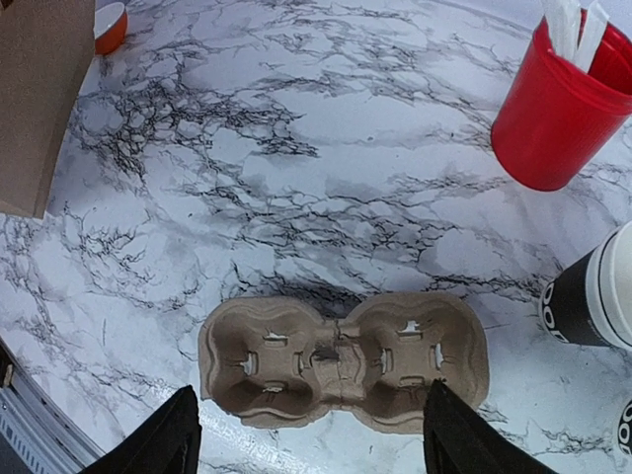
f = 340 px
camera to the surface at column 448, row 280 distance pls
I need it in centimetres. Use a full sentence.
In camera coordinates, the surface at column 448, row 280 has a depth of 27.8 centimetres.
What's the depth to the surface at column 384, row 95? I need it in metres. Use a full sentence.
The surface at column 384, row 95 has a depth from the camera of 0.350 metres.
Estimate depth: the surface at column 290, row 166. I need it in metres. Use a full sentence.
The surface at column 290, row 166 appears at a camera distance of 0.337 metres.
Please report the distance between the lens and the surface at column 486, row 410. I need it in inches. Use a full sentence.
The distance between the lens and the surface at column 486, row 410 is 9.3 inches.
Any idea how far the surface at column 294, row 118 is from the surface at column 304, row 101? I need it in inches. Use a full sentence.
The distance of the surface at column 294, row 118 from the surface at column 304, row 101 is about 1.0 inches.
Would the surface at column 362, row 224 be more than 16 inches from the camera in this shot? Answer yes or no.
No
